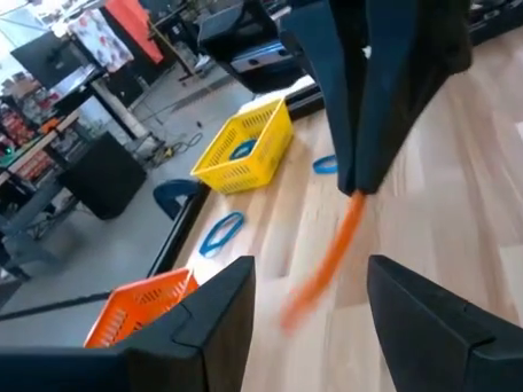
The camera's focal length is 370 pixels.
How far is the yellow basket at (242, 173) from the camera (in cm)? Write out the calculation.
Actual size ≈ 16.3 cm
Edges: (219, 191), (284, 101)
Apparent size = √((284 - 219)² + (191 - 101)²) = 111 px
Distance from the camera = focal length · actual size / apparent size = 370 · 16.3 / 111 = 54.3 cm
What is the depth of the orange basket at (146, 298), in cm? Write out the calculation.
Actual size ≈ 11.4 cm
Edges: (91, 330), (191, 273)
Apparent size = √((191 - 91)² + (330 - 273)²) = 115 px
Distance from the camera = focal length · actual size / apparent size = 370 · 11.4 / 115 = 36.7 cm
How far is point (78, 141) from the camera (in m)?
3.648
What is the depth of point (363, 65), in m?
0.157
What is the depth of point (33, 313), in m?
2.859
